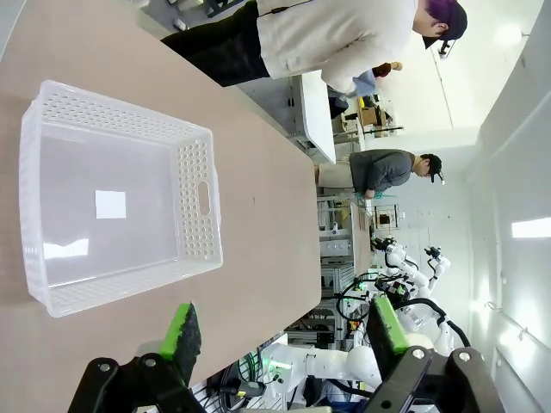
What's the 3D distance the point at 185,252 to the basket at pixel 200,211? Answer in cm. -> 7.1
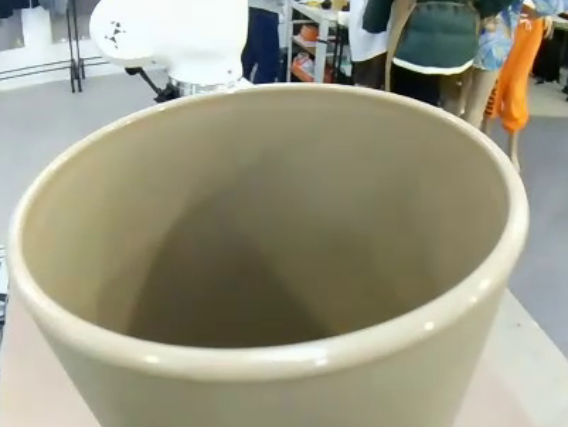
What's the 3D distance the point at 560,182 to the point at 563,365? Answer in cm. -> 161.8
